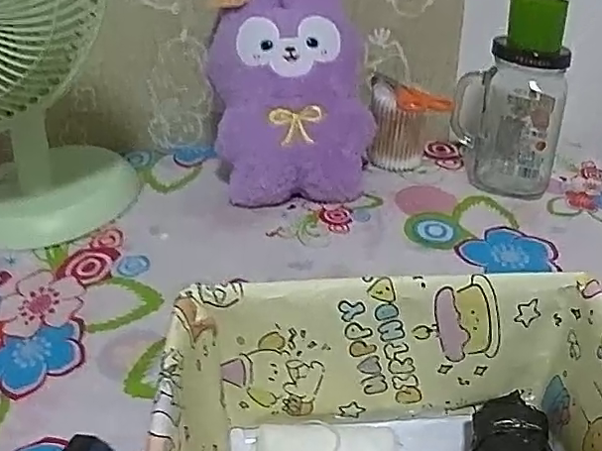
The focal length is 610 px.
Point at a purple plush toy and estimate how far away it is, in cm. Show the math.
Position in the image: (296, 129)
Edges: (220, 97), (359, 80)
Span in pixels = sqrt((359 - 220)**2 + (97 - 80)**2) = 140 px
Real span ~ 12.1 cm
Depth = focal length * real span / span in pixels = 610 * 12.1 / 140 = 52.7 cm
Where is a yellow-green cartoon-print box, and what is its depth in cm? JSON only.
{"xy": [395, 344], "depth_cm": 28.2}
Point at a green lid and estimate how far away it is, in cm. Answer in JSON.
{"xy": [539, 17], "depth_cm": 46.9}
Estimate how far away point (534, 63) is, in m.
0.482
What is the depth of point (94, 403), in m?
0.323
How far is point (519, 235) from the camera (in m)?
0.498
